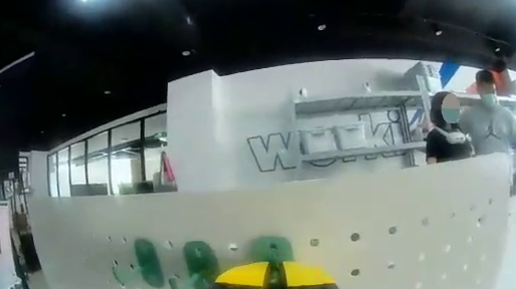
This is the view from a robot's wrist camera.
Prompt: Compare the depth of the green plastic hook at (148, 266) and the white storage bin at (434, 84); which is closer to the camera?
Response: green plastic hook

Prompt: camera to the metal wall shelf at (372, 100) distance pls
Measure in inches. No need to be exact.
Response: 83

